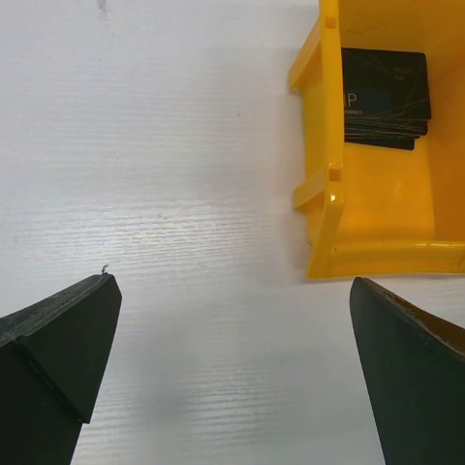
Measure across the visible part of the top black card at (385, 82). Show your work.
True size ≈ 5.2 cm
Opposite edges: (385, 50), (387, 119)
Size in the image = sqrt((387 - 385)^2 + (119 - 50)^2) = 69 px
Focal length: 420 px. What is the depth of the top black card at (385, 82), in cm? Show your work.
Distance from the camera = focal length * true size / size in the image = 420 * 5.2 / 69 = 31.7 cm
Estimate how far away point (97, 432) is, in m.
0.265
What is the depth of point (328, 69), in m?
0.232
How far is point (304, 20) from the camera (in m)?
0.319
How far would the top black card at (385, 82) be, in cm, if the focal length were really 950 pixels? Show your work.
Distance from the camera = focal length * true size / size in the image = 950 * 5.2 / 69 = 71.6 cm
